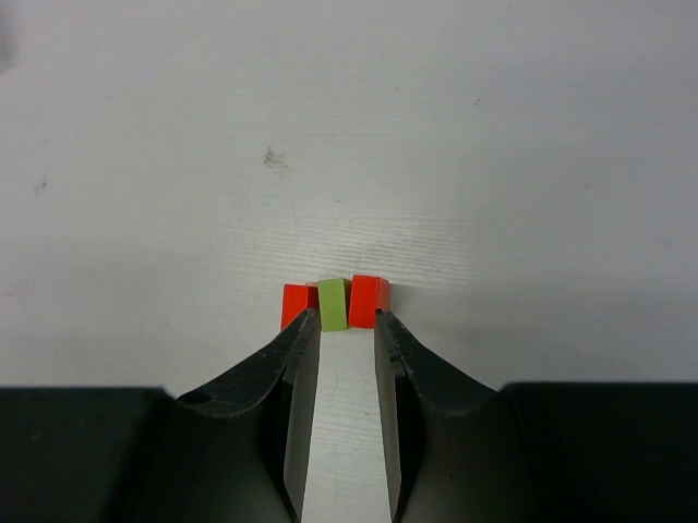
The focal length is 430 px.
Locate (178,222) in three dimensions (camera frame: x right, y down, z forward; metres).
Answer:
(-0.121, -0.027, 0.310)

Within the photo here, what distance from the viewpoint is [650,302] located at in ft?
0.799

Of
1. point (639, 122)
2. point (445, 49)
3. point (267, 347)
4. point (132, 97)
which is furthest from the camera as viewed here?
point (132, 97)

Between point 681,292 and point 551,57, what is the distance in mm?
160

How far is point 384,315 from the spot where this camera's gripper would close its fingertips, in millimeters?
18

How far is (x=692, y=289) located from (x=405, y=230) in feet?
0.543

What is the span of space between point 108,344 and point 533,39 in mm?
359

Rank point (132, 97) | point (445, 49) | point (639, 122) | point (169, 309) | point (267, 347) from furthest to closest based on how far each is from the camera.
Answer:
point (132, 97) → point (169, 309) → point (445, 49) → point (639, 122) → point (267, 347)

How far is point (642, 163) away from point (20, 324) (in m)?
0.449

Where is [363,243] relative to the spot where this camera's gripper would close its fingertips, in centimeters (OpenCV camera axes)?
(1.2, -3.1, 13.2)

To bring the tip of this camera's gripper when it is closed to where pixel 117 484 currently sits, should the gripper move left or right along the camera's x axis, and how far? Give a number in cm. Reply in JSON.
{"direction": "left", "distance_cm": 1.7}

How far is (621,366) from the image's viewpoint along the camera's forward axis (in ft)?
0.800

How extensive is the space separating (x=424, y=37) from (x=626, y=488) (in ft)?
0.997

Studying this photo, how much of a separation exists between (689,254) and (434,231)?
14.4 cm

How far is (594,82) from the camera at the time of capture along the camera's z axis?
259mm

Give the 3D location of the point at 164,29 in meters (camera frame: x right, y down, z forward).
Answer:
(-0.139, -0.176, 0.326)

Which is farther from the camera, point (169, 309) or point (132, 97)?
point (132, 97)

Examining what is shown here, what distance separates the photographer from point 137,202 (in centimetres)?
31.8

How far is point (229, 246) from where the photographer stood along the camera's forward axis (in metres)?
0.300

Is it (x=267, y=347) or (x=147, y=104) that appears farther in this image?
(x=147, y=104)

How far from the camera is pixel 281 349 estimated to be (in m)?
0.104

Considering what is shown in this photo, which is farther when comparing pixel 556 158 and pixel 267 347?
pixel 556 158

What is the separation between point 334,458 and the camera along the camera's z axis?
0.897 feet

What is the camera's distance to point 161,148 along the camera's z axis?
317 mm

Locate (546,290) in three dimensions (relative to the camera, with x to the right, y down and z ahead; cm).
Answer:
(12.1, 1.8, 25.5)

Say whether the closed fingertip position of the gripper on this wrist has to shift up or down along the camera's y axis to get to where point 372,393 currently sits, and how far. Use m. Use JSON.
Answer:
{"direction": "down", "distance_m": 0.064}

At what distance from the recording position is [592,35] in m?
0.262
